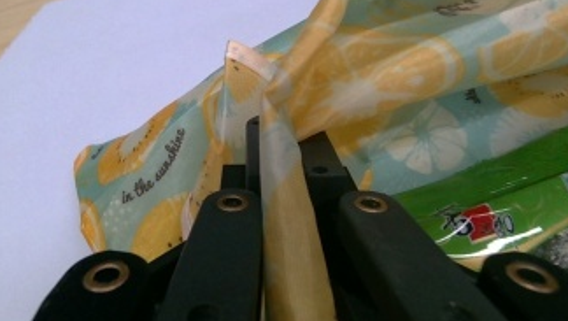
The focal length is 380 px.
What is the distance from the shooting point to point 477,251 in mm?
119

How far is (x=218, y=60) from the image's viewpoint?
8.57 inches

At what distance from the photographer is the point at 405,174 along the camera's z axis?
155 millimetres

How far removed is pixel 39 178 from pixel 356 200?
0.175 metres

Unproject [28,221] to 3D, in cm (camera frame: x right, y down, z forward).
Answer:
(-12.1, 2.9, 17.2)

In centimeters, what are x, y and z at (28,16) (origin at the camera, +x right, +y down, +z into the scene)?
(-20.8, -11.7, 28.8)

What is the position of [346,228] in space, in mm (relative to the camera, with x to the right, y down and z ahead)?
(11, 13, 73)

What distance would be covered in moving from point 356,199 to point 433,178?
0.291ft

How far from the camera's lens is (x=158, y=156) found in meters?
0.143

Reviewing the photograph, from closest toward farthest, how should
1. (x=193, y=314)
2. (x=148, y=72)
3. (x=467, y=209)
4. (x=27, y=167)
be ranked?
(x=193, y=314), (x=467, y=209), (x=27, y=167), (x=148, y=72)

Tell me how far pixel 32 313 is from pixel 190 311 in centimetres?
14.1

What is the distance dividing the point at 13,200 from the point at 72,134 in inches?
1.73

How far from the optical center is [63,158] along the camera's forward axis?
189mm

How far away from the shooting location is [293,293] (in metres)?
0.066

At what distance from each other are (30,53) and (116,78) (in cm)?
7.5

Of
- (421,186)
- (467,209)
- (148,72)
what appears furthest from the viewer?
(148,72)

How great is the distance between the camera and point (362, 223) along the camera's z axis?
0.231 feet

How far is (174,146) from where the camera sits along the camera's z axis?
13.6cm

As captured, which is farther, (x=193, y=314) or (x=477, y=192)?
(x=477, y=192)

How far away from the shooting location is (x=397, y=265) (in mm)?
61

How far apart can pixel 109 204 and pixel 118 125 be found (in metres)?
0.065

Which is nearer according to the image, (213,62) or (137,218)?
(137,218)

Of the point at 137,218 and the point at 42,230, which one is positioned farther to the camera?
the point at 42,230
